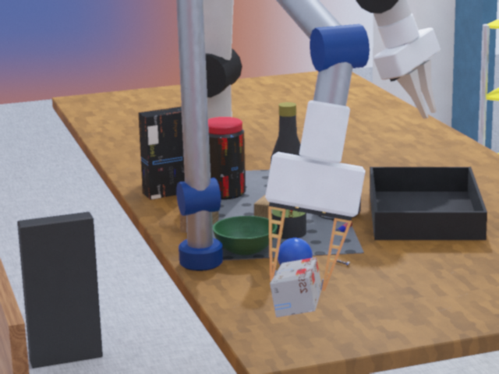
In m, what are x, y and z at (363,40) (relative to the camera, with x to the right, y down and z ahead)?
(0.140, -0.180, 1.520)

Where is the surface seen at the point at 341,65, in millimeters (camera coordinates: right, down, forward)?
(113, -149, 1522)

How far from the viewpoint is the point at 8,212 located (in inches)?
197.24

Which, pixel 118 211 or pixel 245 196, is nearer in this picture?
pixel 245 196

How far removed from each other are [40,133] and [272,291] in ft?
15.556

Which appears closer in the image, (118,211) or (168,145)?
(168,145)

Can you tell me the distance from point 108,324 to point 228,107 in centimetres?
158.1

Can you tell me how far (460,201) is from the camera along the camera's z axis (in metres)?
2.284

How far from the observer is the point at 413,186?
2.338 m

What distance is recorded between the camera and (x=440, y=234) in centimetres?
210.7

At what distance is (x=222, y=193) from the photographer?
91.22 inches

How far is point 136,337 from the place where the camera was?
12.752ft

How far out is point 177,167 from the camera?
234.0cm

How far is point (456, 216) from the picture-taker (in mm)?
2095

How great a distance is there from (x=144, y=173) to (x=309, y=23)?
2.782 feet

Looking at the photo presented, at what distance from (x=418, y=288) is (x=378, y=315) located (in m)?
0.120

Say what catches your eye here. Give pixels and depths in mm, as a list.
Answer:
- bin (426, 197): 2309 mm

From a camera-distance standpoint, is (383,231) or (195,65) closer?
(195,65)
